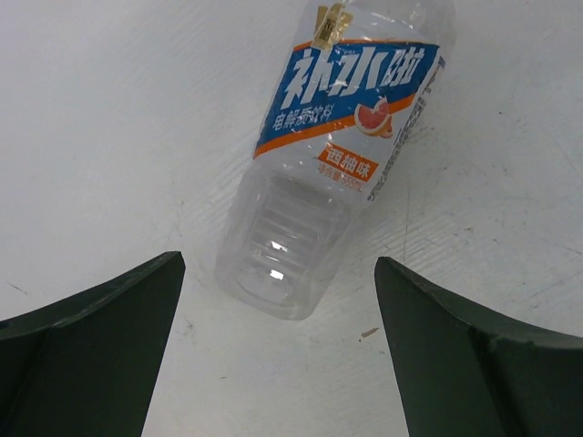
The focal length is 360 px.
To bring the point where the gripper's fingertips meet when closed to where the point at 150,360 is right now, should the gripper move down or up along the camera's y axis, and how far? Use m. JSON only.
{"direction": "down", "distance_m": 0.029}

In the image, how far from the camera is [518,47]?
188 millimetres

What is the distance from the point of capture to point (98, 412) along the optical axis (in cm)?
8.8

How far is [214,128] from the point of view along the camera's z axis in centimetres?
22.0

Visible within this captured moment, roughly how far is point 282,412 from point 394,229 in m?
0.16

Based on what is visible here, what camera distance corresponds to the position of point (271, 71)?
0.21 meters

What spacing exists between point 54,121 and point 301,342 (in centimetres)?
22.2

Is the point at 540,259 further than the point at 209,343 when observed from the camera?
No

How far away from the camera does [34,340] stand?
0.215ft

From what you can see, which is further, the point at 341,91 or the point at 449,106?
the point at 449,106

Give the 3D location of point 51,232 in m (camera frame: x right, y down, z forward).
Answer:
(-0.170, 0.007, 0.253)

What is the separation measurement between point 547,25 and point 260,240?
7.74 inches

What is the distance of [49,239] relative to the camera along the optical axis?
10.01 inches

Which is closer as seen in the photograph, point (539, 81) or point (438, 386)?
point (438, 386)

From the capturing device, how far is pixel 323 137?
149 mm

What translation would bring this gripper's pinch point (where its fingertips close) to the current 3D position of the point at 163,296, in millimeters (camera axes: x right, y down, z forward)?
(-41, 10, -19)

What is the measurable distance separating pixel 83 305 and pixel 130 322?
1.8cm

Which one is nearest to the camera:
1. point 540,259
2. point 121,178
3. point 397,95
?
point 397,95

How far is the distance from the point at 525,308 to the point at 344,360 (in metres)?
0.12

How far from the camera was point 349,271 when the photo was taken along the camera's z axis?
9.06 inches

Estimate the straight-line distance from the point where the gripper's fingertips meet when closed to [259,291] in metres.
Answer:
0.10

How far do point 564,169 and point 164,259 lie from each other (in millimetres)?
216

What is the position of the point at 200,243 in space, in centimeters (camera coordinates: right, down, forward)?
(-5.9, 1.4, 23.9)

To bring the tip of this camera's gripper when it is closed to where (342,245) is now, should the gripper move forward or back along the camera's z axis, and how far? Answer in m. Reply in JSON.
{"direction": "forward", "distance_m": 0.077}

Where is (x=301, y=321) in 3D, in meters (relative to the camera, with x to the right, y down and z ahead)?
(0.008, 0.067, 0.243)

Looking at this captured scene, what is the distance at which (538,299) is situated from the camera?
218mm

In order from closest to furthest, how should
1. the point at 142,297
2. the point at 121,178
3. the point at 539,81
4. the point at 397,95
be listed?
1. the point at 142,297
2. the point at 397,95
3. the point at 539,81
4. the point at 121,178
